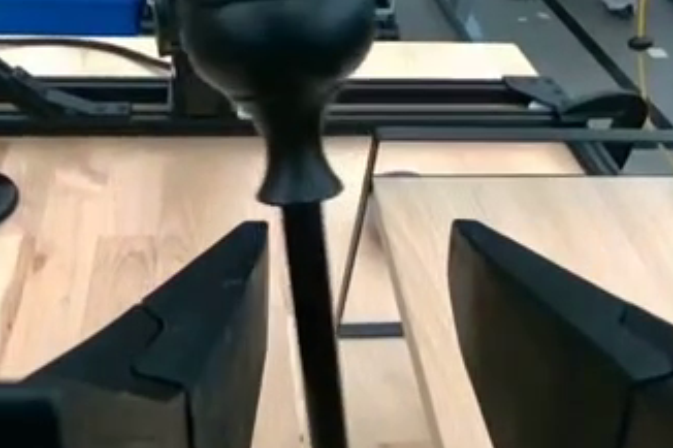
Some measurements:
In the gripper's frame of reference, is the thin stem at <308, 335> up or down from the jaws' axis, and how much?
About 0.4 centimeters down.
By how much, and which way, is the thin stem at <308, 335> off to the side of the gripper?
0.8 centimeters left to line up with the thin stem at <308, 335>.
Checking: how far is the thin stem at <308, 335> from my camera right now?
I'd estimate 9.4 centimeters.
